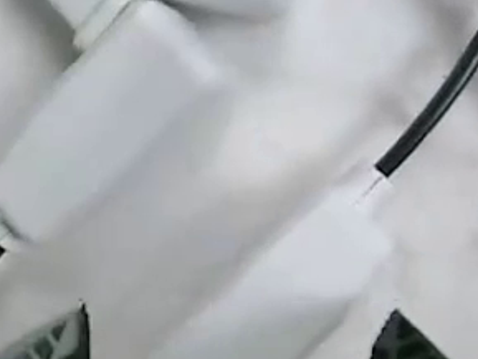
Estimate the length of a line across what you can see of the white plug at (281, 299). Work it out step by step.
True size ~ 2.0 cm
Edge pixels: (248, 263), (320, 341)
Size in pixels = sqrt((320 - 248)**2 + (341 - 263)**2) = 106 px
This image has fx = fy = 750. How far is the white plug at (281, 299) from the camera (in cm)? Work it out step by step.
Distance = focal length * true size / size in pixels = 750 * 2.0 / 106 = 14.2 cm
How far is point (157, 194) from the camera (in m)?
0.16
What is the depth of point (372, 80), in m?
0.15
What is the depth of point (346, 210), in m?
0.14
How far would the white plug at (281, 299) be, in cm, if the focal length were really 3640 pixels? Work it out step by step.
Distance = focal length * true size / size in pixels = 3640 * 2.0 / 106 = 68.7 cm
